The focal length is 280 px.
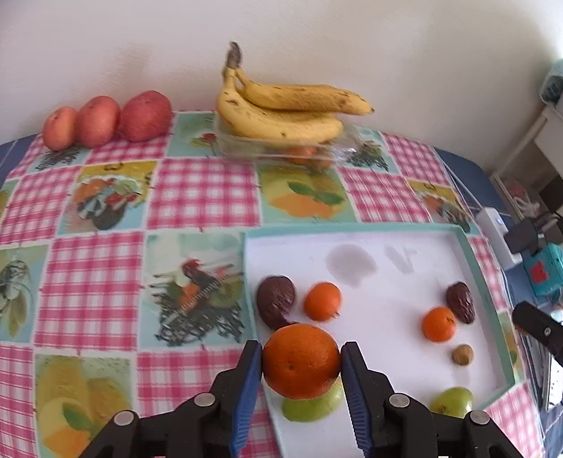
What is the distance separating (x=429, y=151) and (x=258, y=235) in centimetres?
43.4

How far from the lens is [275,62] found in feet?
1.23

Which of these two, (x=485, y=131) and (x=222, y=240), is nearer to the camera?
(x=222, y=240)

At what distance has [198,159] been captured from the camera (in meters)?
0.35

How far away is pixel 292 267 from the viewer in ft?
0.87

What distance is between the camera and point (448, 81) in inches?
15.84

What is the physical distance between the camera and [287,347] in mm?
104

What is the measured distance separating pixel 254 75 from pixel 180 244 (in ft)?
0.96

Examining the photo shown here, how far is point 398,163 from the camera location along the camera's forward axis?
17.29 inches

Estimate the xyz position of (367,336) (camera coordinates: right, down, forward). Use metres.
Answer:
(0.082, 0.100, 0.237)

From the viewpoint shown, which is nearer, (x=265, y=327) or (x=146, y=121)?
(x=265, y=327)

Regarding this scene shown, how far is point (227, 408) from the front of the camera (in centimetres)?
6.6

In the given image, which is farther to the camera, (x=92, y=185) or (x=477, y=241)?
(x=477, y=241)

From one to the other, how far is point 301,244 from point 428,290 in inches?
6.31

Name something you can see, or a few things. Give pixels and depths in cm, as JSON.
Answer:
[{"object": "shallow white tray", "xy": [413, 281], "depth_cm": 28.5}, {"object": "checked tablecloth", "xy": [200, 193], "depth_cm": 30.1}, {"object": "large orange", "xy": [300, 359], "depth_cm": 10.0}]

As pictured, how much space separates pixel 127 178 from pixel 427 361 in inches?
15.88

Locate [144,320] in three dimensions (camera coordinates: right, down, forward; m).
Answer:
(-0.123, 0.076, 0.213)

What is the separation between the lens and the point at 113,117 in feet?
1.05
